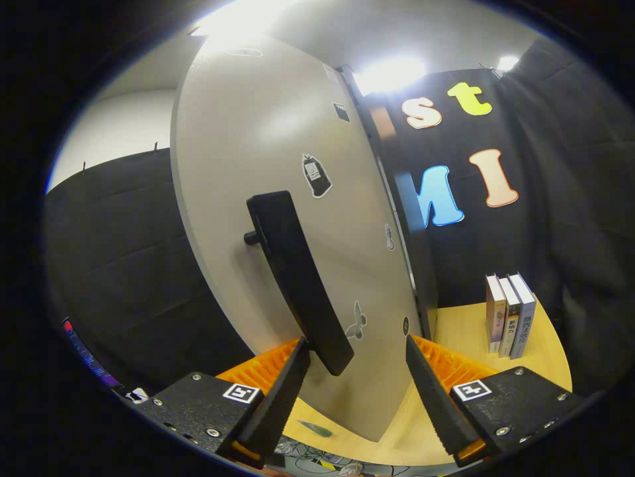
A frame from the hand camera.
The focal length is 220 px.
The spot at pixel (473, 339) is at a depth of 18 inches.
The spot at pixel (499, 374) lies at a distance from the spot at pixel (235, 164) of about 8 inches.
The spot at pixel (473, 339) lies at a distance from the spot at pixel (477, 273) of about 17 inches.
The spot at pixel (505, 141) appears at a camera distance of 22 inches.
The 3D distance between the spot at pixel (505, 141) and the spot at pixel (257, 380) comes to 43 inches.
